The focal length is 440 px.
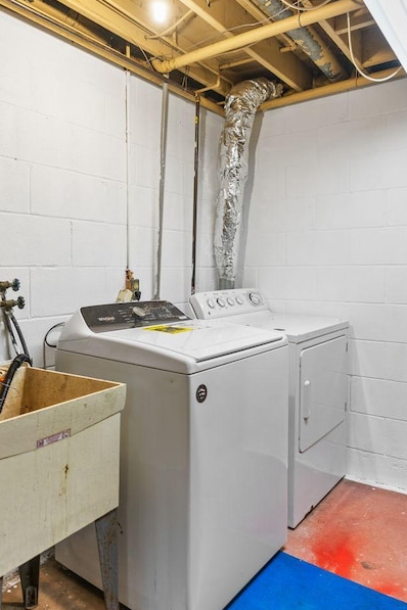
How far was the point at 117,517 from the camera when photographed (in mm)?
1581

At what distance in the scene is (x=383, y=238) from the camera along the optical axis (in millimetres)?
2676

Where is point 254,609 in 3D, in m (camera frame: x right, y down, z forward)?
(0.20, 1.19, 1.80)

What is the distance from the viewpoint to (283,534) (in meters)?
2.14

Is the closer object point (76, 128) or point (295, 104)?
point (76, 128)

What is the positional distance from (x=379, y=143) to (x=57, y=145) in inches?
73.9

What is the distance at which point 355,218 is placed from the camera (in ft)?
9.09

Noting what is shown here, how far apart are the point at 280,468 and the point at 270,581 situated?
452mm

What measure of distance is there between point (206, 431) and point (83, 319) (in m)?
0.73

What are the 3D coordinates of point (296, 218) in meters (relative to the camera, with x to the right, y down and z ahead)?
(0.64, -0.60, 3.01)

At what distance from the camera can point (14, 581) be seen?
197 centimetres

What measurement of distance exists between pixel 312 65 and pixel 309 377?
2.14 metres

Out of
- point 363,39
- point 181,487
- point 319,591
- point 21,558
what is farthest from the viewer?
point 363,39

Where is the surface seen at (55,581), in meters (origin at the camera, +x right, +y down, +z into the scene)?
(-0.63, 1.18, 1.96)

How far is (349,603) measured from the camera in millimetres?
1816

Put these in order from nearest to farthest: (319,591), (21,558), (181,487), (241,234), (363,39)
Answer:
(21,558) → (181,487) → (319,591) → (363,39) → (241,234)

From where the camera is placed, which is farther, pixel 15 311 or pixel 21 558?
pixel 15 311

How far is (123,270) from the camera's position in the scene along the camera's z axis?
2451 millimetres

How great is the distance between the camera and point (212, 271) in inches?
124

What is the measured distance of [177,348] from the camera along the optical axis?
1602 millimetres

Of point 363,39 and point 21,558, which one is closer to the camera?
point 21,558

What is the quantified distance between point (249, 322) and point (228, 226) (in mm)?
730

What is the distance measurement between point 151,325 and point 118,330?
0.23 m
